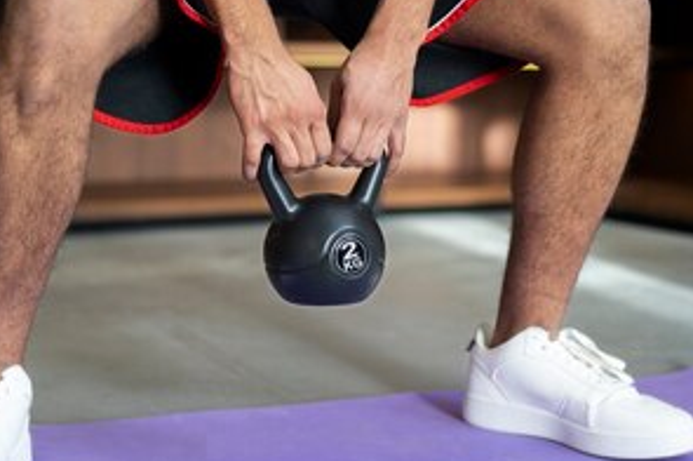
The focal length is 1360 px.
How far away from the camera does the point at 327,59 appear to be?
333 cm

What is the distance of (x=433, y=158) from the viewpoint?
4.23 meters

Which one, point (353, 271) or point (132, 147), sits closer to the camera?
point (353, 271)

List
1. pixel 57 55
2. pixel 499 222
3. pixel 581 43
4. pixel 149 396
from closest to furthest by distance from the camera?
pixel 57 55
pixel 581 43
pixel 149 396
pixel 499 222

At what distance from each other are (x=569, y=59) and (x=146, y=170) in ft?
8.35

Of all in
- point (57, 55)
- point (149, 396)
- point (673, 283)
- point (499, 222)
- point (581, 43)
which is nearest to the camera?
point (57, 55)

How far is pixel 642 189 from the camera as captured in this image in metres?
3.76

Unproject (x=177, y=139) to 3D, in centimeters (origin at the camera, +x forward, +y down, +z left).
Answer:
(390, -26, 49)

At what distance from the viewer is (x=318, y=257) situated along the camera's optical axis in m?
1.24

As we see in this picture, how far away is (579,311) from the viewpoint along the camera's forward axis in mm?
2323

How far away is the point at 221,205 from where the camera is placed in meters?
3.40

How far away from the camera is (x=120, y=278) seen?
2607 millimetres

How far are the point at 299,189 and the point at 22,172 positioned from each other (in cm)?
260

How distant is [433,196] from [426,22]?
229 cm

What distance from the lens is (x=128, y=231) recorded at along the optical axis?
328 cm

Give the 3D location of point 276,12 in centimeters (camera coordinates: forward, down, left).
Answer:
(155, -25, 8)

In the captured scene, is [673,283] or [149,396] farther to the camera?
[673,283]

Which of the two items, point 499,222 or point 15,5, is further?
point 499,222

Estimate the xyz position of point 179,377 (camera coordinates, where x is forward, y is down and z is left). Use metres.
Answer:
(1.82, 0.20, 0.22)

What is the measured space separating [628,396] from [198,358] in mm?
699

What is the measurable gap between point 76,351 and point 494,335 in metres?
0.68

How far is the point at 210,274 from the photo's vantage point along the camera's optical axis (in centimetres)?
268

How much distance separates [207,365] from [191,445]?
0.46m
